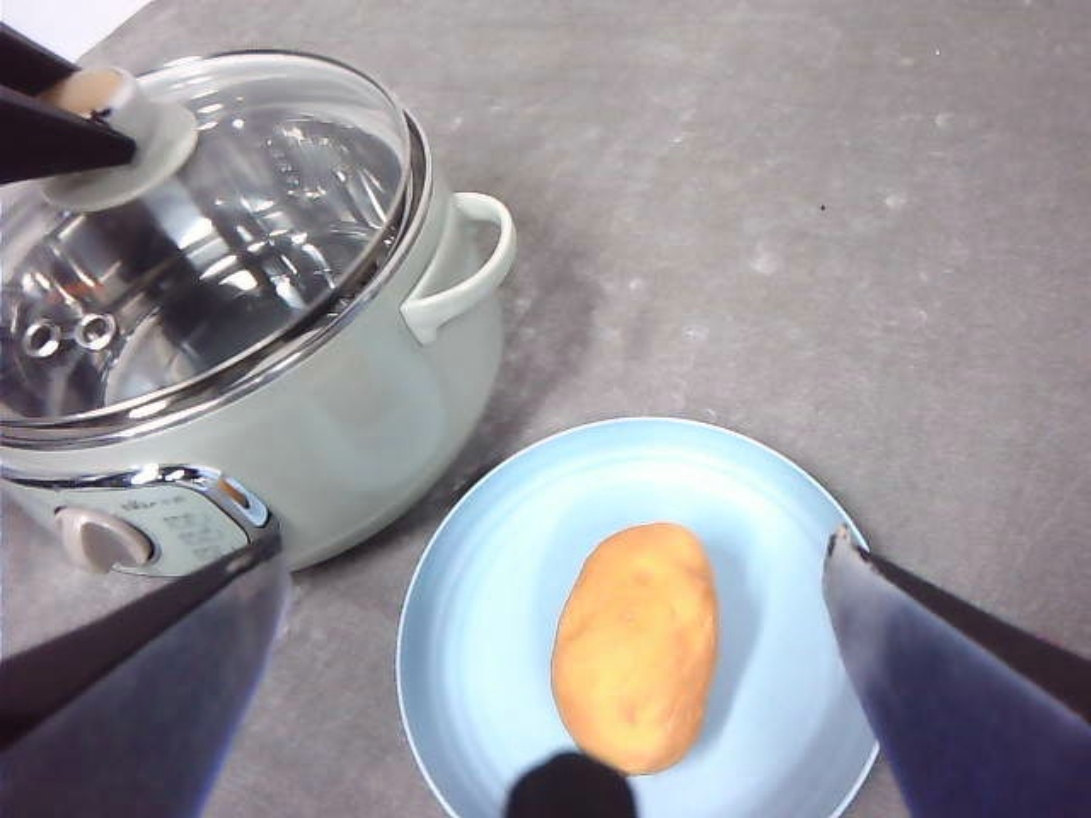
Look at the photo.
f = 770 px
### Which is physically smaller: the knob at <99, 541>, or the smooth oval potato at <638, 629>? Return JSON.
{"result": "knob"}

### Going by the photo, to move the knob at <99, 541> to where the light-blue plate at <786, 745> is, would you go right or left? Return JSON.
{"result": "right"}

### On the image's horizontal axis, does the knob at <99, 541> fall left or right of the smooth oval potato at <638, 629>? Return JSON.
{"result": "left"}

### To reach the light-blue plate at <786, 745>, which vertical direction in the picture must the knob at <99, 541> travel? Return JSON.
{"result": "down"}

